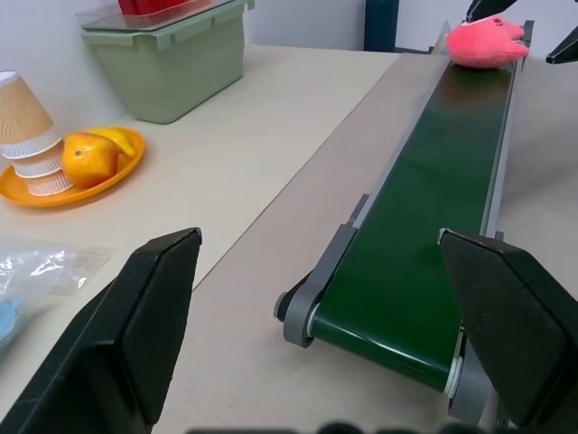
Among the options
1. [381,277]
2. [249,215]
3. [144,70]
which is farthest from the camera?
[144,70]

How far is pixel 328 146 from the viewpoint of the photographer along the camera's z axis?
498mm

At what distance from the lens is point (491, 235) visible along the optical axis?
0.816ft

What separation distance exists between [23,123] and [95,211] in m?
0.130

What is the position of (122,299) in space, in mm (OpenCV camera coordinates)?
(-31, 15, 66)

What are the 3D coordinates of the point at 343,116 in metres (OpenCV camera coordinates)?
(0.088, -0.162, 0.561)

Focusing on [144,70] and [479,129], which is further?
[144,70]

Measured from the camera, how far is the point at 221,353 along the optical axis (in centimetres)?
27.4

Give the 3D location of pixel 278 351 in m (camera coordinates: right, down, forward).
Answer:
(-0.007, 0.100, 0.269)

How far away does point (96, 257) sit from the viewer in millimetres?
370

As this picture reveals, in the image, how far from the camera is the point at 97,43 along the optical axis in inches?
21.25

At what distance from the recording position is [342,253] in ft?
0.816

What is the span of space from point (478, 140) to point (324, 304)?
0.795ft

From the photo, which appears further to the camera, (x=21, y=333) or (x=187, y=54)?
(x=187, y=54)

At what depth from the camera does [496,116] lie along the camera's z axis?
0.378m

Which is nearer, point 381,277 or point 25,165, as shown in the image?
point 381,277

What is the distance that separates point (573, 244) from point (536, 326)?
328 millimetres

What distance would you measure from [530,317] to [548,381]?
11 millimetres

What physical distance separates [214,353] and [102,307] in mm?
228

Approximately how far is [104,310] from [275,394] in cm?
21.1

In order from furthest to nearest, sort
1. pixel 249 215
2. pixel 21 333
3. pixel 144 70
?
pixel 144 70 > pixel 249 215 > pixel 21 333

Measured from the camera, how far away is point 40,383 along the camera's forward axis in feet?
0.177

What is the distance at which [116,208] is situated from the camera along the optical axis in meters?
0.434
